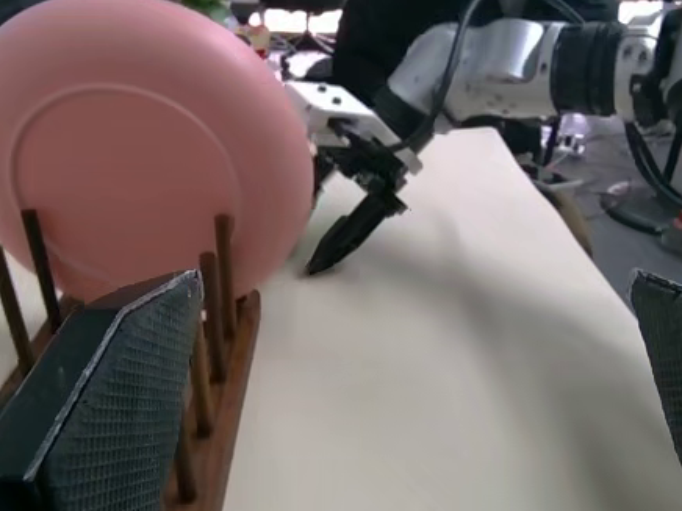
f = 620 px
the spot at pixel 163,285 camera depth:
9.1 centimetres
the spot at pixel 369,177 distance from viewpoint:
44.3 centimetres
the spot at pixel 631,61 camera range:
35.8 centimetres
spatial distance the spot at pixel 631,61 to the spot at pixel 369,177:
18.5 centimetres
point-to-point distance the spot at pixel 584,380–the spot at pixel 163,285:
33.3 centimetres
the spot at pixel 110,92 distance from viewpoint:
29.5 centimetres
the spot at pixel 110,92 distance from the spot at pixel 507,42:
25.8 centimetres
